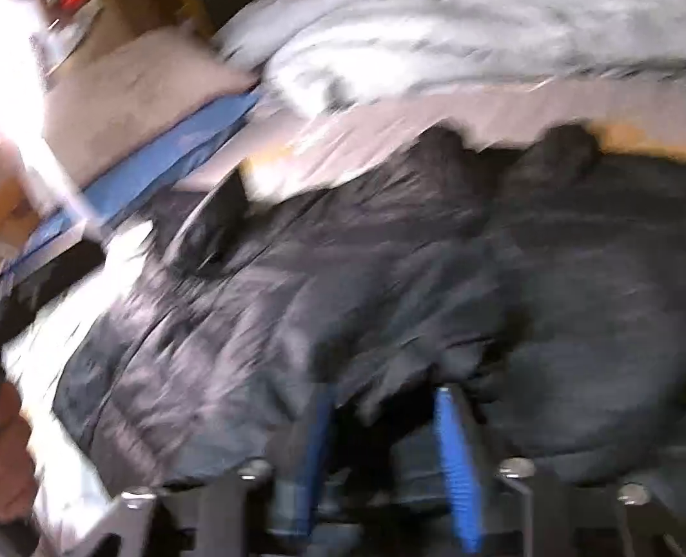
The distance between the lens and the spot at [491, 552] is 5.8 cm.
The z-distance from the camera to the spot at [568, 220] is 23.2 cm.
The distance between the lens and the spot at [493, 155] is 32.8 cm.
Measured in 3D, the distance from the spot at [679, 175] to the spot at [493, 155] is 16.9 cm.
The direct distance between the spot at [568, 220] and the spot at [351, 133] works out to 45.1 cm.
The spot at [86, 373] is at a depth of 27.0 cm.
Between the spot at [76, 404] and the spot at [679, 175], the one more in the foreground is the spot at [679, 175].
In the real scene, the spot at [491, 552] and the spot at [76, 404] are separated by 31.7 cm, point to point.
